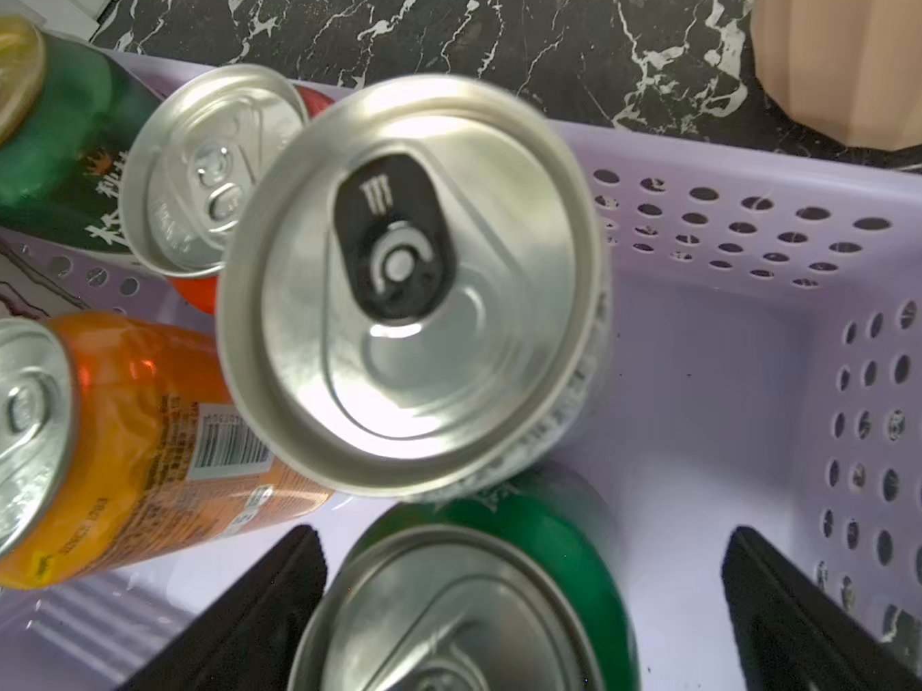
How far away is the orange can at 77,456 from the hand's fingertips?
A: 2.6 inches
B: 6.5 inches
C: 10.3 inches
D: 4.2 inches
D: 4.2 inches
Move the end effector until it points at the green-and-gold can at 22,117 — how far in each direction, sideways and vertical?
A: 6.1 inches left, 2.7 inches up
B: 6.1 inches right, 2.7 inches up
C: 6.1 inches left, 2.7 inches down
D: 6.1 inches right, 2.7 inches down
A: 6.1 inches left, 2.7 inches up
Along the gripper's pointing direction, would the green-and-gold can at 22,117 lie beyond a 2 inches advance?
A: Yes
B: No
A: Yes
